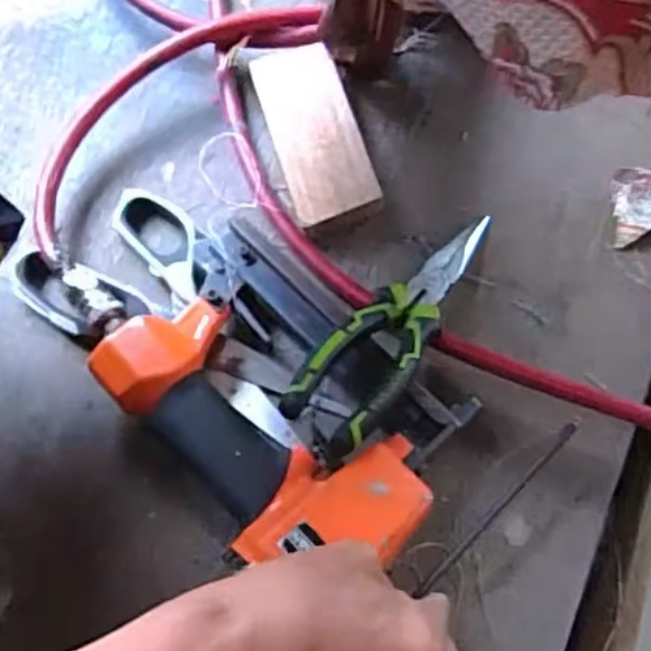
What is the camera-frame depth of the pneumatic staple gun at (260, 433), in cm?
43.4
